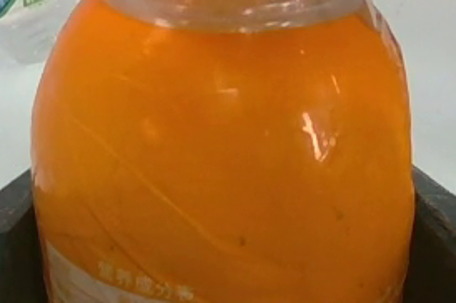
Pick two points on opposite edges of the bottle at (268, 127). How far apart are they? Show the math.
True span ~ 5.5 cm
Endpoints: (32, 127), (408, 127)
Span in pixels = 408 - 32 = 376 px
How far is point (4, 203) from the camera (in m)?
0.105
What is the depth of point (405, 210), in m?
0.097
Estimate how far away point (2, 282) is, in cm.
9.1
